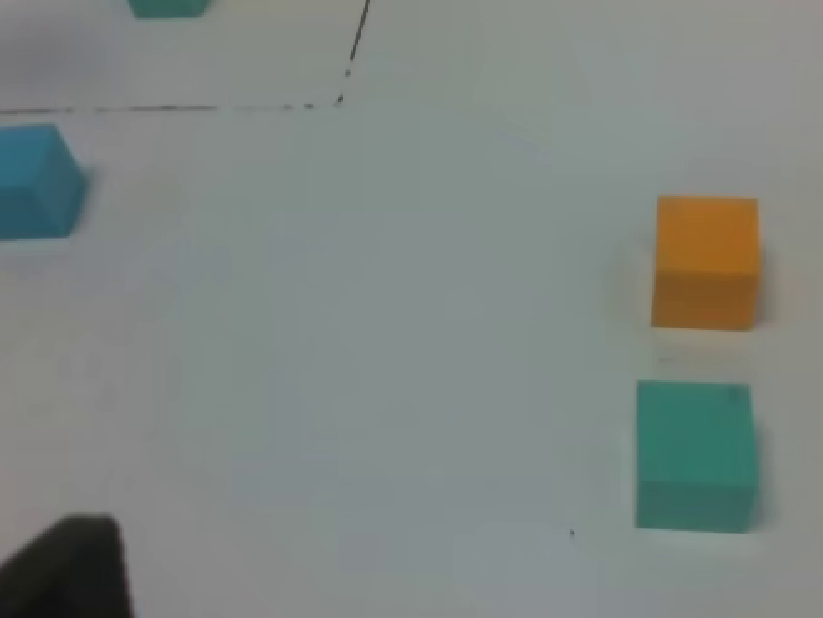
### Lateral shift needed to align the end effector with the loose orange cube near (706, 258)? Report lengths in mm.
109 right

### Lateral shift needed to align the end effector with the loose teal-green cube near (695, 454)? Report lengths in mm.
90 right

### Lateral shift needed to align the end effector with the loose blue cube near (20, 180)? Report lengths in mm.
190 left

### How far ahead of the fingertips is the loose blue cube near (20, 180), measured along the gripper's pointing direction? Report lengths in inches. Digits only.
14.4

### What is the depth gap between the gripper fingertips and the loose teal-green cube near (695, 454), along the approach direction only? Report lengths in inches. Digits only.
8.1

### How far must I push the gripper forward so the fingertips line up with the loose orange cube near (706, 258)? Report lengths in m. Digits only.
0.280

